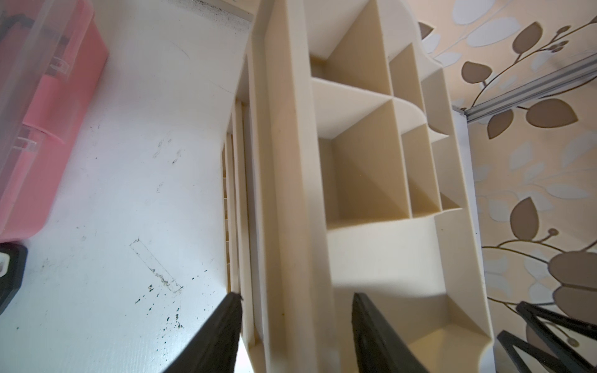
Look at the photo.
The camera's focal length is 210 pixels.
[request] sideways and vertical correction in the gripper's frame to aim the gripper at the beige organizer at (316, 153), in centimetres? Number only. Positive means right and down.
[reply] [0.7, -6.2]
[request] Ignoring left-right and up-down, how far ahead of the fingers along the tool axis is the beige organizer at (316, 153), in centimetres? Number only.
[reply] 1.6
